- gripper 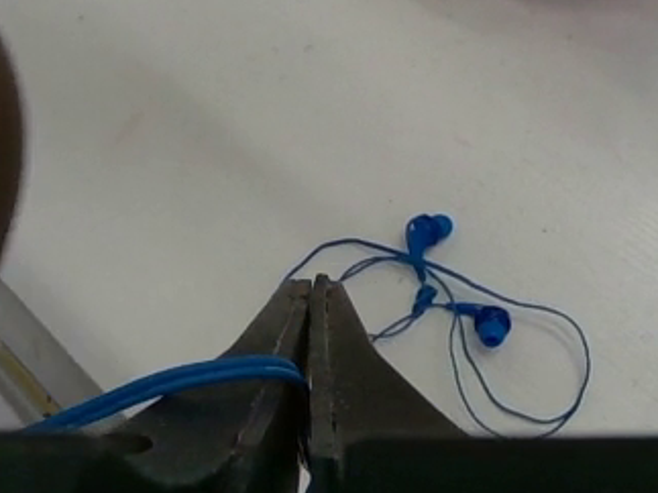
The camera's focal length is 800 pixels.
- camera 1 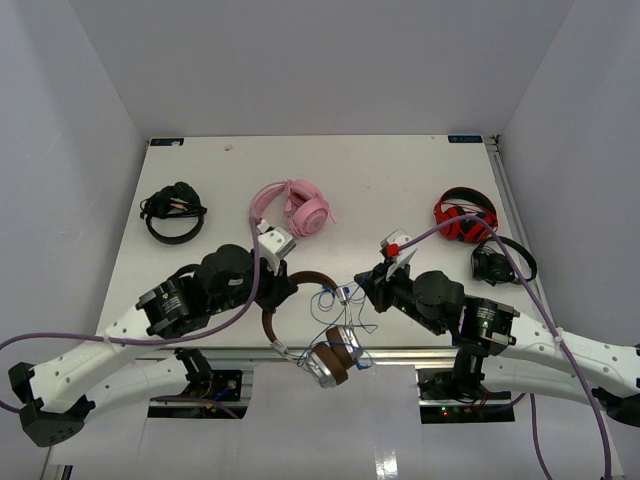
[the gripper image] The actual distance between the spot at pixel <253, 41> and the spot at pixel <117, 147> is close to 0.096 m.
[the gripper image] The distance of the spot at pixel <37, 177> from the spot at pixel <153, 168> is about 0.066 m.
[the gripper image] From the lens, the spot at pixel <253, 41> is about 0.445 m away.
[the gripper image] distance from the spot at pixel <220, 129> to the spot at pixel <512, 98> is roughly 0.154 m
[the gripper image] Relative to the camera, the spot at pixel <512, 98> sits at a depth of 0.406 m.
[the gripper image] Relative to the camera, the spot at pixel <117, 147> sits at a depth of 0.435 m.
